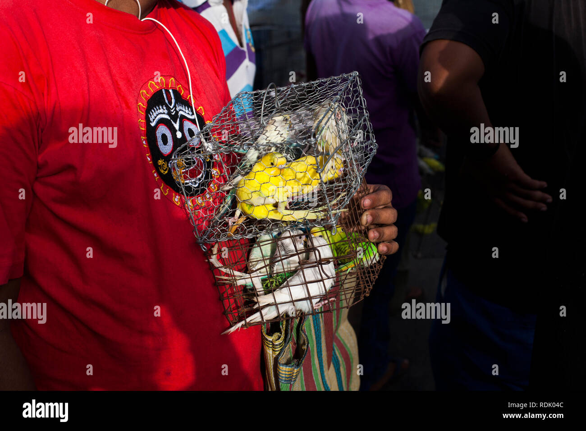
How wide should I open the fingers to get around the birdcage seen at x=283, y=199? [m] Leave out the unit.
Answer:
0.201
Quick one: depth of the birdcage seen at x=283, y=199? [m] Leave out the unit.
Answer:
0.588
